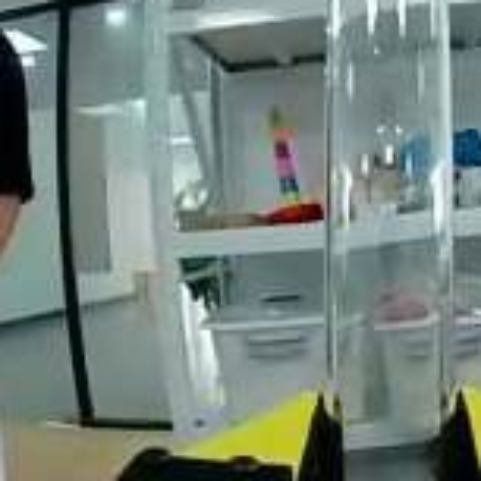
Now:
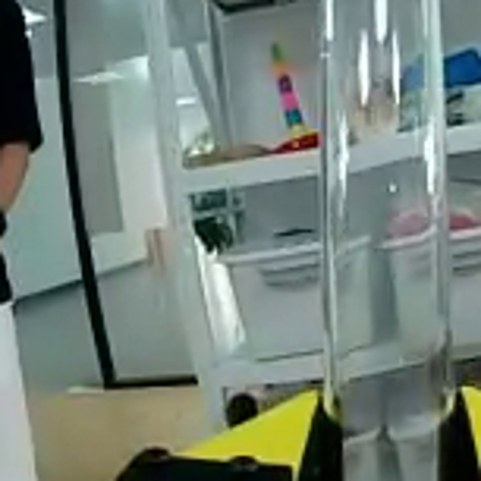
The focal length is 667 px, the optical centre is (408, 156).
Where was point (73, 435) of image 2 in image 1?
[48, 470]
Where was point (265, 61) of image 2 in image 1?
[264, 124]
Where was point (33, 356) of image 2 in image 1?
[10, 389]
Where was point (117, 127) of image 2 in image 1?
[111, 165]
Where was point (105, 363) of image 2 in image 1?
[83, 400]
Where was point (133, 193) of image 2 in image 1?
[123, 232]
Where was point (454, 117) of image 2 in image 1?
[449, 200]
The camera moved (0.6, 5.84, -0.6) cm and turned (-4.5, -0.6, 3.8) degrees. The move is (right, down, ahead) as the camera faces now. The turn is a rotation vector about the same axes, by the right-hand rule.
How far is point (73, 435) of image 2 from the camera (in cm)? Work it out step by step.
Same point in image 1: (48, 470)
Lens distortion: too large to triangulate
Depth by eye ~ 242.4 cm
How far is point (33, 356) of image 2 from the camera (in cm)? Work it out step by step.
Same point in image 1: (10, 389)
Lens distortion: too large to triangulate
Depth by eye ~ 326.3 cm
